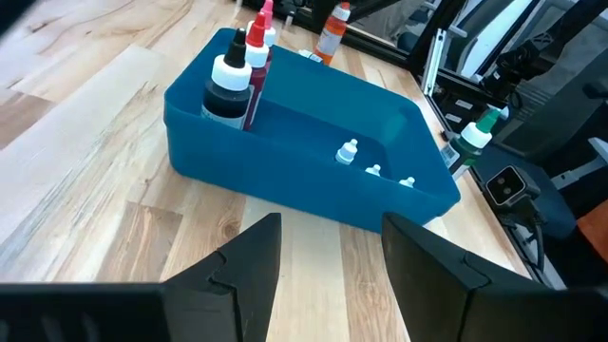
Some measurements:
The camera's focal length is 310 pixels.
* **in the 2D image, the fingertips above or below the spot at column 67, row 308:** above
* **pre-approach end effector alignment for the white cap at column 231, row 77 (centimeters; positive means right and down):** (-6.4, -4.5)
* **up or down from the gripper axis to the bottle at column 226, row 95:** up
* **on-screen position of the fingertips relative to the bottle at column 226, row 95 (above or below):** below
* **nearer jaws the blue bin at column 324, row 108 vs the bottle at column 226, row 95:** bottle
